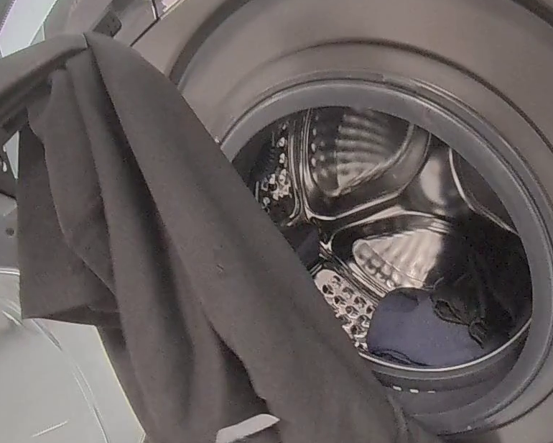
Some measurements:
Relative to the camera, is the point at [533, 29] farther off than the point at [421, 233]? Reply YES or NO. NO
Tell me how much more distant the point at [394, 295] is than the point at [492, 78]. 322 millimeters
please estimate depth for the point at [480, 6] 162 millimeters
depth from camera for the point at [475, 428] 253 millimeters
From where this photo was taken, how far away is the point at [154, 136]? 158 millimeters
